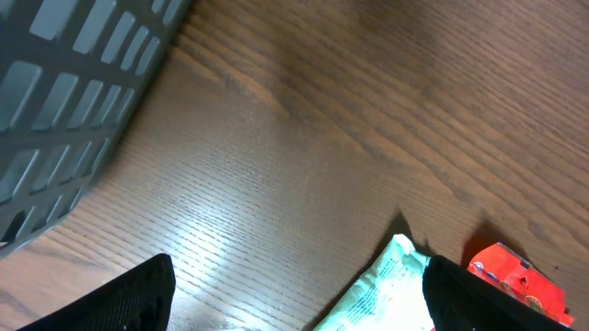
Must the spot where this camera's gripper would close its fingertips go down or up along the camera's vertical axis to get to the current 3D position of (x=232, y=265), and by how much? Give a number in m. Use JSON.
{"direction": "down", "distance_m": 0.054}

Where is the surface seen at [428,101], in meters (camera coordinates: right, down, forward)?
(0.114, -0.056, 0.259)

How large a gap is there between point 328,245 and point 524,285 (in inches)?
7.10

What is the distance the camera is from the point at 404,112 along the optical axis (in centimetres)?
25.8

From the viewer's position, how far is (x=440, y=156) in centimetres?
26.5

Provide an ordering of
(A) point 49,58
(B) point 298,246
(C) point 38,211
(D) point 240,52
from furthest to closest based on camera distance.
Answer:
1. (B) point 298,246
2. (D) point 240,52
3. (C) point 38,211
4. (A) point 49,58

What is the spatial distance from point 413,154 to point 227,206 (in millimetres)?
168

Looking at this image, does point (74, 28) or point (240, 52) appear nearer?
point (74, 28)

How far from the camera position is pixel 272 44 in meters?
0.245

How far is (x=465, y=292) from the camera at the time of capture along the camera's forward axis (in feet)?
0.237

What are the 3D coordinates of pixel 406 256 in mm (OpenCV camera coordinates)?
(94, 78, 255)

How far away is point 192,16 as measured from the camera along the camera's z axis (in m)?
0.238

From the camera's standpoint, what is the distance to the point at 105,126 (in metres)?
0.182

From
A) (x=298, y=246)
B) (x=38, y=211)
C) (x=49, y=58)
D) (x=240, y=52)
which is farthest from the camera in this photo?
(x=298, y=246)

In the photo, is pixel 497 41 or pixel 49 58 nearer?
pixel 49 58

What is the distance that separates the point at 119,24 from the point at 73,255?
0.691ft

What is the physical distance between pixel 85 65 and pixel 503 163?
0.317 m

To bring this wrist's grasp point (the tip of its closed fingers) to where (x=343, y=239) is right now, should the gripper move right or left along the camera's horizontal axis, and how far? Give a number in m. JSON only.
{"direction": "right", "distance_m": 0.043}

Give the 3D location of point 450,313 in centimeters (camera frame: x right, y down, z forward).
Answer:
(4.2, 4.1, 8.1)

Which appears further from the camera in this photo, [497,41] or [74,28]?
[497,41]

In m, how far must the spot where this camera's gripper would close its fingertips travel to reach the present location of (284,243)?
0.172

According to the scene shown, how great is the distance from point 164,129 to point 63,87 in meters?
0.123

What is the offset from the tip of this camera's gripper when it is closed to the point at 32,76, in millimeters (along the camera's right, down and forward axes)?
(-92, -65, 9)

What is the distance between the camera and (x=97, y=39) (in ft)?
0.419

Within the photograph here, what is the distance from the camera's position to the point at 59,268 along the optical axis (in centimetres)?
25.1

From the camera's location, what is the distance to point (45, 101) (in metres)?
0.117

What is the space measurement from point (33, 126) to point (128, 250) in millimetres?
167
